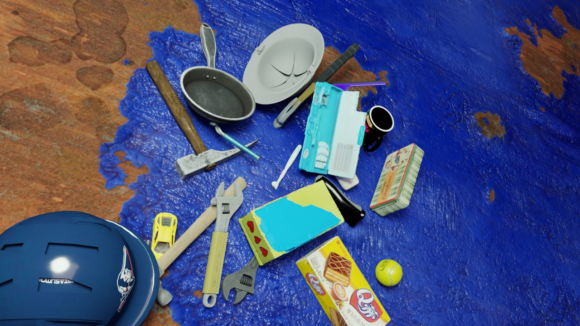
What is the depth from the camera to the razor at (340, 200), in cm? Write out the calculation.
Opposite edges: (316, 177), (359, 220)
Physical size across the view ≈ 15.9 cm
Size in the image = √((359 - 316)² + (220 - 177)²) = 61 px
Focal length ≈ 420 px
Depth = focal length × physical size / size in the image = 420 × 15.9 / 61 = 109.5 cm
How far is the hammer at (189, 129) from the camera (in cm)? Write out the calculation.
Opposite edges: (146, 64), (234, 157)
Physical size across the view ≈ 30.8 cm
Size in the image = √((234 - 146)² + (157 - 64)²) = 128 px
Depth = focal length × physical size / size in the image = 420 × 30.8 / 128 = 101.1 cm
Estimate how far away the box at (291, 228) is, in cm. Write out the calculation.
Opposite edges: (248, 242), (333, 200)
Physical size across the view ≈ 22.0 cm
Size in the image = √((333 - 248)² + (242 - 200)²) = 95 px
Depth = focal length × physical size / size in the image = 420 × 22.0 / 95 = 97.3 cm
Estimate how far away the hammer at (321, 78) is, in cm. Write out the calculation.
Opposite edges: (273, 126), (356, 44)
Physical size across the view ≈ 31.5 cm
Size in the image = √((356 - 273)² + (126 - 44)²) = 117 px
Depth = focal length × physical size / size in the image = 420 × 31.5 / 117 = 113.1 cm
